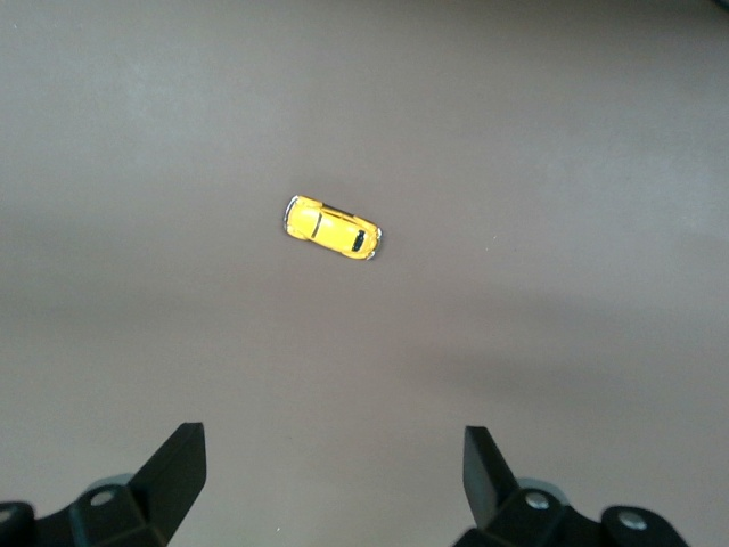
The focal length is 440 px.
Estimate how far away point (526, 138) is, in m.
0.496
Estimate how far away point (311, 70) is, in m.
0.485
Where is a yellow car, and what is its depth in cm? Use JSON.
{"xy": [337, 230], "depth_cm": 49.3}
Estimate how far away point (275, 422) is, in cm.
57.3
